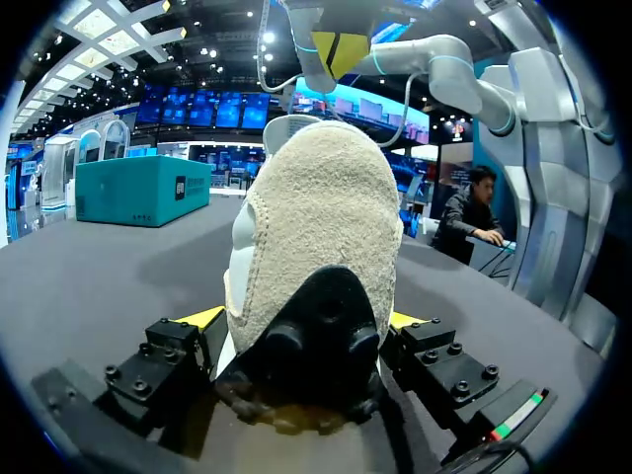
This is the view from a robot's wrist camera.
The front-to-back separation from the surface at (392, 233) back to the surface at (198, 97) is 415cm.
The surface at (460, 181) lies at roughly 353cm from the camera.
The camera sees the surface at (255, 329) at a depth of 6cm.
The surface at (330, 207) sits 6cm from the camera.
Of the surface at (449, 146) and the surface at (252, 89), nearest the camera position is the surface at (449, 146).
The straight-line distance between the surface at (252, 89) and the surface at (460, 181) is 558cm.
